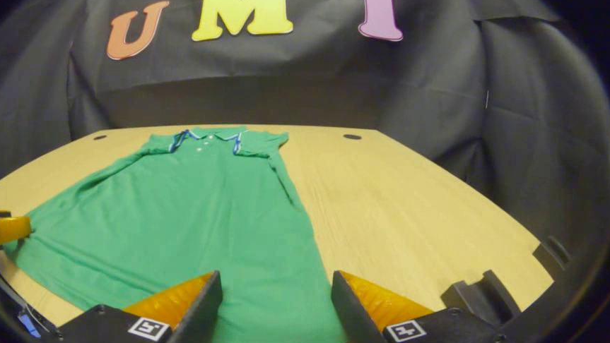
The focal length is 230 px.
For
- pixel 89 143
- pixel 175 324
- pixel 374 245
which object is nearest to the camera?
pixel 175 324

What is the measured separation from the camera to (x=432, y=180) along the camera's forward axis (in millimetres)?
400

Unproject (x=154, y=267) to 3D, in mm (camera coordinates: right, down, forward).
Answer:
(-134, 99, 154)

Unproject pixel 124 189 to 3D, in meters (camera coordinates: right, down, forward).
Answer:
(-0.271, 0.029, 0.263)

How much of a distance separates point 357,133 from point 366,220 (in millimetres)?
482

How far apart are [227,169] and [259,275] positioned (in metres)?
0.25

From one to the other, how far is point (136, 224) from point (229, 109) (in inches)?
23.06

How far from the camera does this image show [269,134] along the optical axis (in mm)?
590

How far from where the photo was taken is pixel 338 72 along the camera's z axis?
2.166 feet

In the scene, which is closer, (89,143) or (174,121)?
(89,143)

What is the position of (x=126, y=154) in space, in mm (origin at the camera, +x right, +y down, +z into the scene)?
(-403, -47, 399)

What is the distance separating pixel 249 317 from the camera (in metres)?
0.12

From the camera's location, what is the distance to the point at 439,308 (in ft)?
0.46

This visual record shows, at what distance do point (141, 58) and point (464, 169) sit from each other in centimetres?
129.1

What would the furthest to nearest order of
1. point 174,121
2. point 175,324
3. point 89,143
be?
1. point 174,121
2. point 89,143
3. point 175,324

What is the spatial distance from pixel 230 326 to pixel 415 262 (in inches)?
7.43

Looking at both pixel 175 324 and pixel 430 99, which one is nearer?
pixel 175 324

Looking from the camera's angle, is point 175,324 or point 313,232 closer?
point 175,324

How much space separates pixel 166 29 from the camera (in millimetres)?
548

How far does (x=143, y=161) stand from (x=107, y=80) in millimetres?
654

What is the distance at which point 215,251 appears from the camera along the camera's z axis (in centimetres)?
19.2

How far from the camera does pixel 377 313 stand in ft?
0.30

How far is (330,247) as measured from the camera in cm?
22.1
